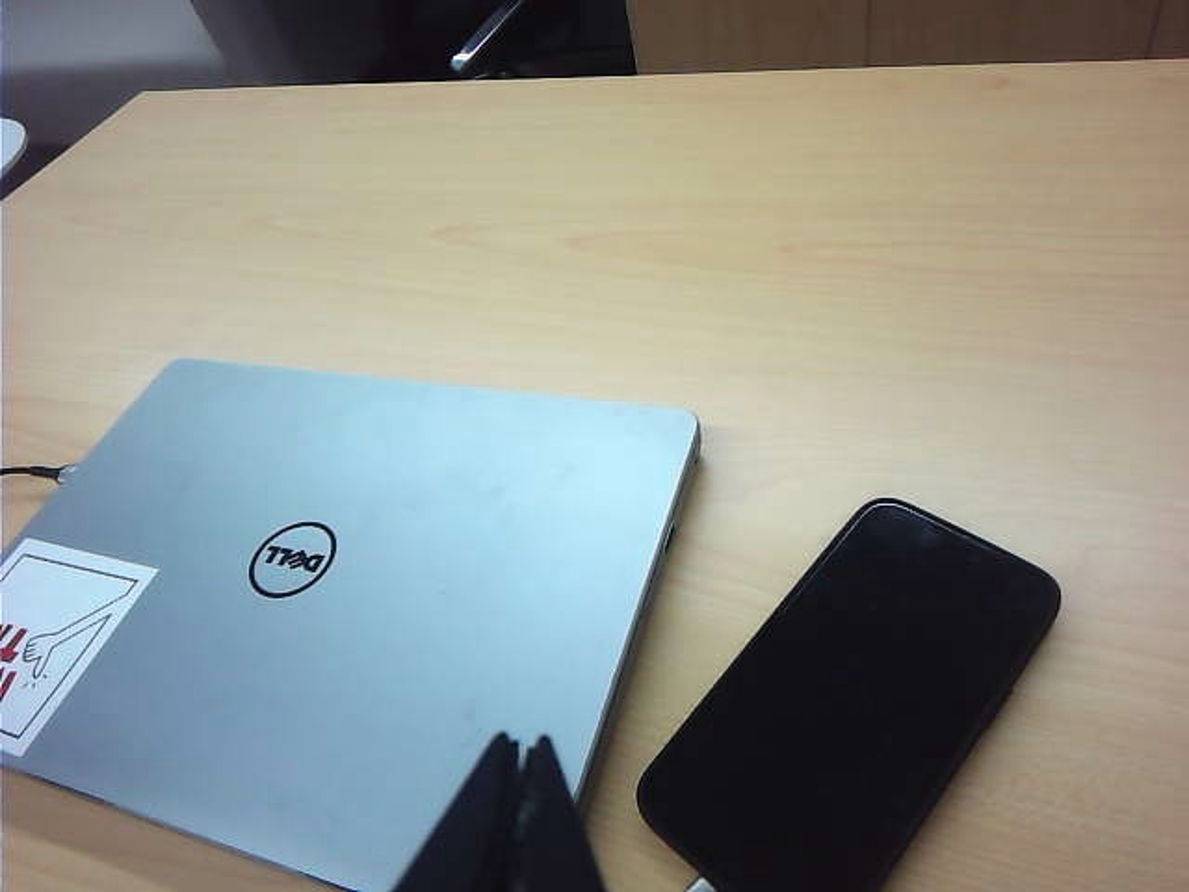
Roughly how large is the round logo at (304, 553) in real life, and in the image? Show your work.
Actual size ≈ 4.0 cm
Endpoints: (250, 581), (334, 538)
Apparent size = √((334 − 250)² + (581 − 538)²) = 94 px
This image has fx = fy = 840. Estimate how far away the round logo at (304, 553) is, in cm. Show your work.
Distance = focal length × actual size ÷ apparent size = 840 × 4.0 ÷ 94 = 35.7 cm
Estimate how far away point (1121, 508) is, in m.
0.343
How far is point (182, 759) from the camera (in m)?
0.325
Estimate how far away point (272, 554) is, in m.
0.384
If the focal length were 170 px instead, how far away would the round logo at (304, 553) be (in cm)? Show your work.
Distance = focal length × actual size ÷ apparent size = 170 × 4.0 ÷ 94 = 7.2 cm
